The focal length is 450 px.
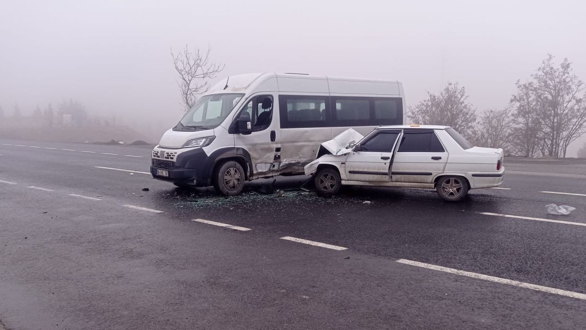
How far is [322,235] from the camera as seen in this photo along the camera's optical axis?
6.74 meters

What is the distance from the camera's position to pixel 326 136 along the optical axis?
11.8 metres

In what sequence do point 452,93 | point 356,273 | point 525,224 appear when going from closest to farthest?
point 356,273 → point 525,224 → point 452,93

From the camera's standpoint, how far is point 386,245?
244 inches

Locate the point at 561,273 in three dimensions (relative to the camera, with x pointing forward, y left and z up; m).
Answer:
(5.00, -3.00, -1.21)

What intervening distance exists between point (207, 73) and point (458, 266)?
33.8 m

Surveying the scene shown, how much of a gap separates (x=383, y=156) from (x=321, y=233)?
338 centimetres

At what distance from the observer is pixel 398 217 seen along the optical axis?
799 cm

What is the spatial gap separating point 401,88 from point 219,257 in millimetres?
9462

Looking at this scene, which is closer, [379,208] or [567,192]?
[379,208]

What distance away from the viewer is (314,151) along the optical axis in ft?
38.2

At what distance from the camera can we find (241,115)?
10375 mm

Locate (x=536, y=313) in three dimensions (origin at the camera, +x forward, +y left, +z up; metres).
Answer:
(3.97, -2.15, -1.31)

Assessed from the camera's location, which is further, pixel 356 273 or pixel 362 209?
pixel 362 209

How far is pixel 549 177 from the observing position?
1404cm

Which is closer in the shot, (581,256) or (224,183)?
(581,256)

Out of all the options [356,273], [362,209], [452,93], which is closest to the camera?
[356,273]

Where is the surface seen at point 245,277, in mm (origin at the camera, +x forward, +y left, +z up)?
(4986, 518, -1225)

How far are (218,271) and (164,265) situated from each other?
2.41ft

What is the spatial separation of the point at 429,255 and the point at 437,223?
1.87m

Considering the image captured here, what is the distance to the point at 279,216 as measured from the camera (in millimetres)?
8097

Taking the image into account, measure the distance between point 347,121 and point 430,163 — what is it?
11.5ft

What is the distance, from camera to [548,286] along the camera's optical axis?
460 cm
